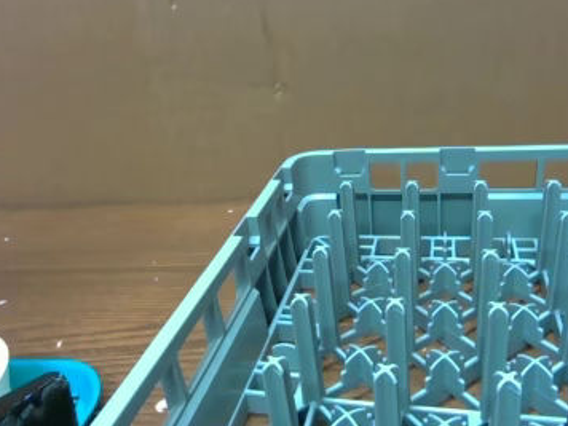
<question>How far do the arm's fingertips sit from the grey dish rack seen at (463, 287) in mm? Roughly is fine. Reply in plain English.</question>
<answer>Distance from the claw tips to the grey dish rack is estimated at 359mm.</answer>
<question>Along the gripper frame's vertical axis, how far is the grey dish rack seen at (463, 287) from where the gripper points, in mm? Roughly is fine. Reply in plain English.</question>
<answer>The TCP, moving up or down in the end effector's frame to center on the grey dish rack seen at (463, 287), needs to go 165mm down.</answer>
